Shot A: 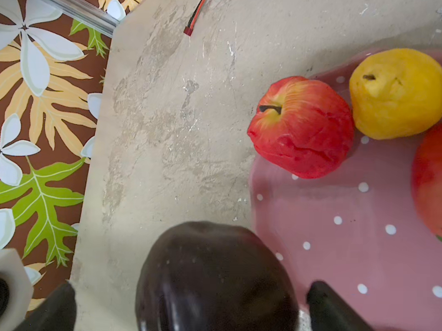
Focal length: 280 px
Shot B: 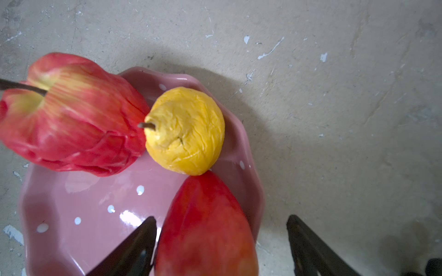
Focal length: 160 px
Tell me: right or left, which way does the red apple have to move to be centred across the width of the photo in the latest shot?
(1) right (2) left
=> (1)
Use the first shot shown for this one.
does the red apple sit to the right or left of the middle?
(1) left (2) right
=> (2)
